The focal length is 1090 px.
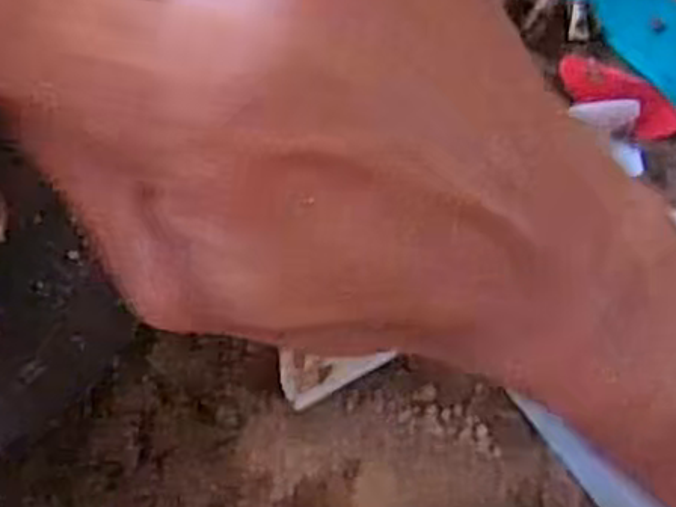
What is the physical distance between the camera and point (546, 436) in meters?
0.52

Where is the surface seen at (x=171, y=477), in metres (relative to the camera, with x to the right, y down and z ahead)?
(-0.072, 0.098, 0.489)

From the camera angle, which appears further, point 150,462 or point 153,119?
point 150,462

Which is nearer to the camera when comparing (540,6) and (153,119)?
(153,119)

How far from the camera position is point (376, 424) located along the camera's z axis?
50.2 cm

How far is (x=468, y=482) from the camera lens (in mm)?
509

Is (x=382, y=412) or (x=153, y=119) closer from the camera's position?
(x=153, y=119)

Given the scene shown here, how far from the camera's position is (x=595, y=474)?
512 millimetres

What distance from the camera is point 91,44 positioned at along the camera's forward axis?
0.538 ft

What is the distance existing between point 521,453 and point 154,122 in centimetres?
38.0

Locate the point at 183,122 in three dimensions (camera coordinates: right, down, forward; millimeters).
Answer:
(-24, -20, 170)

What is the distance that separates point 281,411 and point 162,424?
5.2 centimetres

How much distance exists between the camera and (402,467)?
0.50 m

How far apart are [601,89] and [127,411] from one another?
26.0 centimetres

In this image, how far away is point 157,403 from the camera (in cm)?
48.5

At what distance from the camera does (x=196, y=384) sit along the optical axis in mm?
487

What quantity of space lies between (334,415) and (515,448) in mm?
88

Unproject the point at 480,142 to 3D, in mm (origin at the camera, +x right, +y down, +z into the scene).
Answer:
(27, -21, 203)

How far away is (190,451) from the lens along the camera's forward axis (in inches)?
19.28

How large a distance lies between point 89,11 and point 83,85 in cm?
1.1
